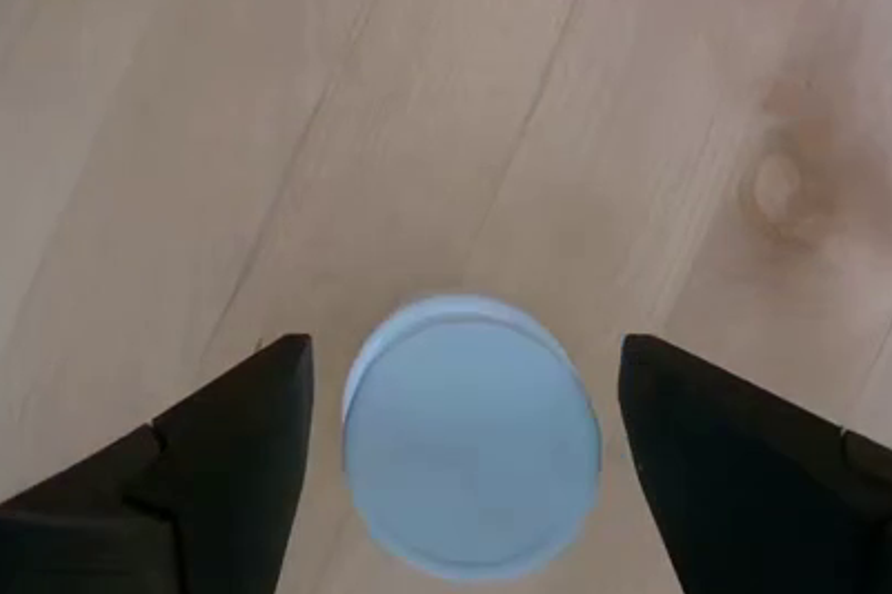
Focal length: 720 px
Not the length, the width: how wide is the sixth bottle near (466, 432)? Around 0.036 m
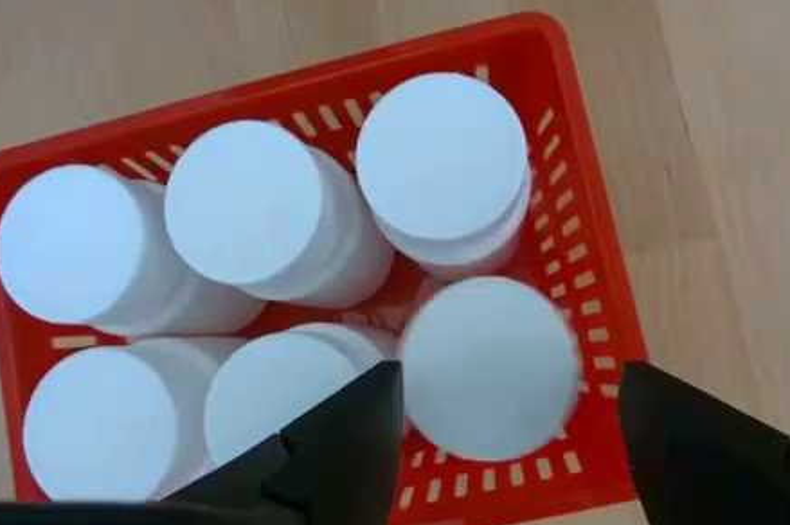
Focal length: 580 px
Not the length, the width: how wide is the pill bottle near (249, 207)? Around 0.032 m
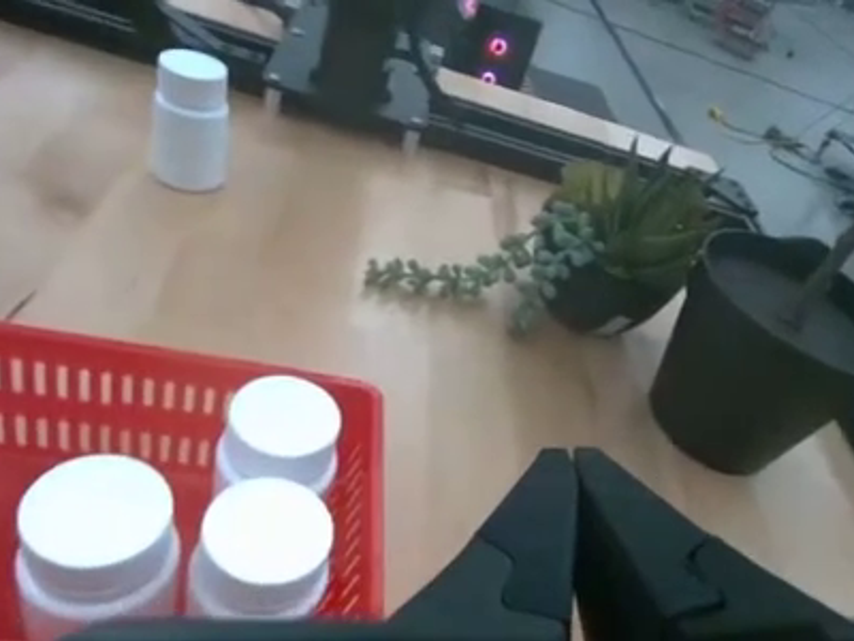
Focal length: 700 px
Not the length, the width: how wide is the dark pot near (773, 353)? Around 0.136 m
